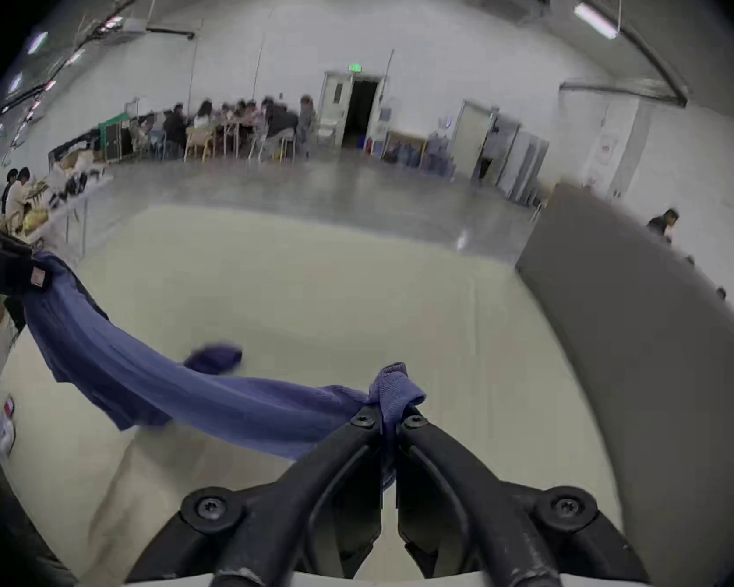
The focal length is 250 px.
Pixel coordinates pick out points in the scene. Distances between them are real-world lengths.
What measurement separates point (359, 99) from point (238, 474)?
7.031 metres

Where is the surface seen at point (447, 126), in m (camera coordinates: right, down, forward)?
(1.904, -4.146, 5.022)

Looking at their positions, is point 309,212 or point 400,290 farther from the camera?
point 309,212

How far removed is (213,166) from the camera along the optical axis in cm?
333.8

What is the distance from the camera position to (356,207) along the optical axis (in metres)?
2.582

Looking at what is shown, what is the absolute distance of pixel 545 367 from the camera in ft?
1.905

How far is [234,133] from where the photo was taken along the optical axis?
3752 millimetres

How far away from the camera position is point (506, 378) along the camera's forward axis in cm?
53.6

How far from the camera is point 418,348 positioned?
1.908 feet

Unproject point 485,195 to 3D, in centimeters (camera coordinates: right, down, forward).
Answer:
(259.1, -220.4, 483.3)

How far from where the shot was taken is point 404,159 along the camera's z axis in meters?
5.217

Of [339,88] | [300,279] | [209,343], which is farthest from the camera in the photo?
[339,88]

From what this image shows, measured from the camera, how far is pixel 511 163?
5005 millimetres

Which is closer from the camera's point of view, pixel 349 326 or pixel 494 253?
pixel 349 326

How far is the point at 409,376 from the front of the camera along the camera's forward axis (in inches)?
20.23

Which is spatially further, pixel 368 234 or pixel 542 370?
pixel 368 234

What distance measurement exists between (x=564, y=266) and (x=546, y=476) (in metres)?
0.685

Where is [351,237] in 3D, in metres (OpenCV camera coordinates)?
(-0.062, -0.225, 0.976)

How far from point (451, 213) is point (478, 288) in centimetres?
260.3

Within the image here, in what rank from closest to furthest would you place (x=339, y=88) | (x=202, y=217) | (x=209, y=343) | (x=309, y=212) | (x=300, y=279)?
(x=209, y=343) → (x=300, y=279) → (x=202, y=217) → (x=309, y=212) → (x=339, y=88)

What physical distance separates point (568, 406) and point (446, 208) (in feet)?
10.474

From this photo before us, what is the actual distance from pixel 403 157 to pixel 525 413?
5.880m

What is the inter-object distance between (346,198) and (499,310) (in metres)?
2.395
